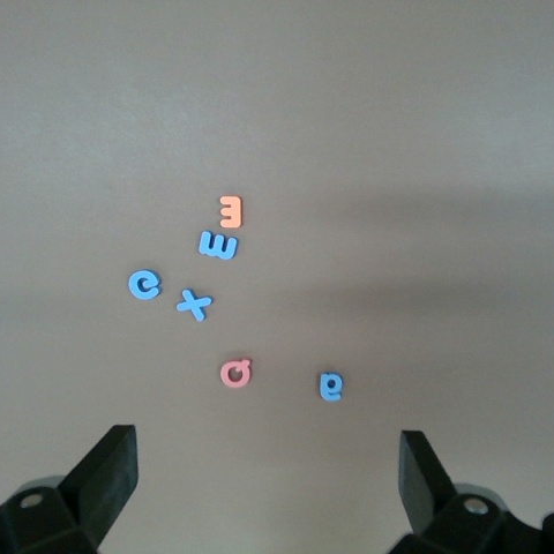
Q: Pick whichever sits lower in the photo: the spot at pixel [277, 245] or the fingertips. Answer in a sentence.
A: In the photo, the fingertips appear lower than the spot at pixel [277, 245].
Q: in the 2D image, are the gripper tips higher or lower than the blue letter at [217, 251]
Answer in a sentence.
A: The gripper tips are lower in the 2D image.
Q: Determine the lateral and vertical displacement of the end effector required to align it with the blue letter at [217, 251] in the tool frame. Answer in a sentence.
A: The gripper should go 74 millimetres to the left and 67 millimetres up.
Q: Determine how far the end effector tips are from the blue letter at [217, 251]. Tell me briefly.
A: approx 331 millimetres
